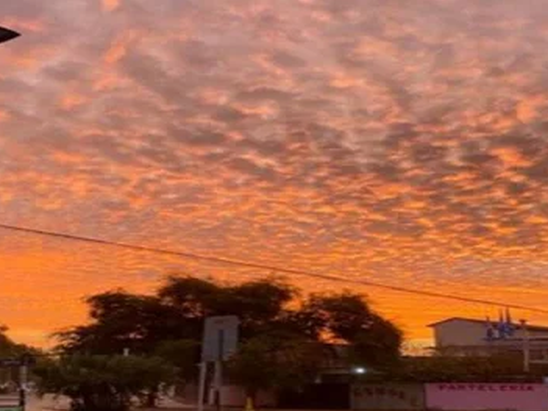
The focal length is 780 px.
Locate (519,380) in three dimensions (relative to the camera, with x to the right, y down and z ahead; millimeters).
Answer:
(16894, 12059, 54157)

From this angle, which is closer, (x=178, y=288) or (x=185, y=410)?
(x=185, y=410)

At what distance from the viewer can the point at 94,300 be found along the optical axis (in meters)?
62.5

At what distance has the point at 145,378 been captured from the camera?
30.3 meters

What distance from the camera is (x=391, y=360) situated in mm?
58363

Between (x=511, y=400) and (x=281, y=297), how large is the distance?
18.2 meters

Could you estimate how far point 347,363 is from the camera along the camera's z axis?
60.0 metres

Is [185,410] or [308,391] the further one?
[308,391]

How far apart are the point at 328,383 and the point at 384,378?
16.2ft

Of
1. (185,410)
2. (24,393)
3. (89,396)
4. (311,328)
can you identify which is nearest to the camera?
(24,393)

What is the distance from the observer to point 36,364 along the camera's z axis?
29.2m

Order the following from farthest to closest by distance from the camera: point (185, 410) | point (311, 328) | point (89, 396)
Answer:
point (311, 328) > point (185, 410) > point (89, 396)

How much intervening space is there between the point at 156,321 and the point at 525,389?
27744 mm

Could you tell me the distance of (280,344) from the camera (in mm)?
52804

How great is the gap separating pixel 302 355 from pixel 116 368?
78.5 ft

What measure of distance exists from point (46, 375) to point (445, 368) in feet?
117

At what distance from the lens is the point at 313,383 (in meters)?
60.3

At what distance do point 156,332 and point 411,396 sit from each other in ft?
65.8

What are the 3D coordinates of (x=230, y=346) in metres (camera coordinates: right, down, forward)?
(-1.39, 4.47, 24.95)

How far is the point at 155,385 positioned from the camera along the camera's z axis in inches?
1225

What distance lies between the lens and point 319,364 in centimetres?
5532

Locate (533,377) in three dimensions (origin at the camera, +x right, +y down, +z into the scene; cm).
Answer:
(1806, 1197, 5475)

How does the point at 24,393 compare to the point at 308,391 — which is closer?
the point at 24,393
